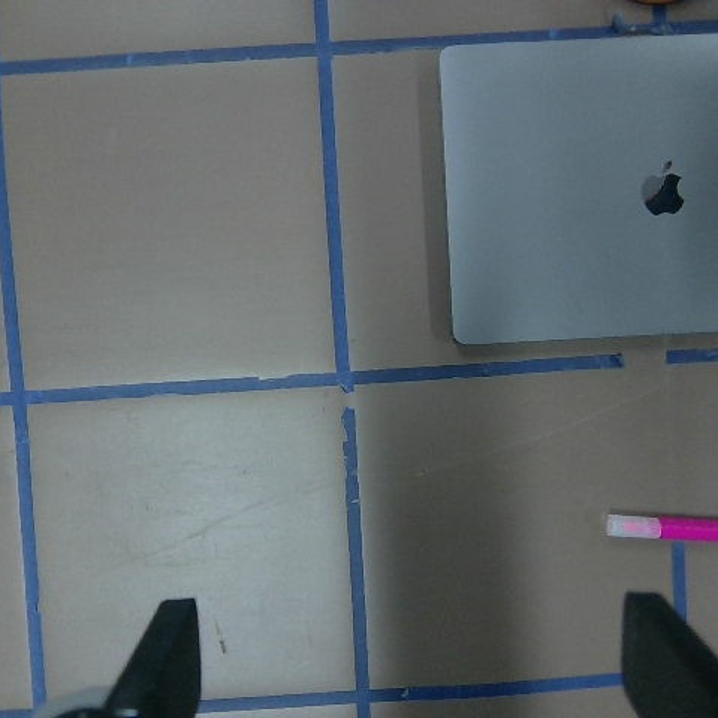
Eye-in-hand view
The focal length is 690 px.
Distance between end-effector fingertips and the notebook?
43.1 centimeters, roughly.
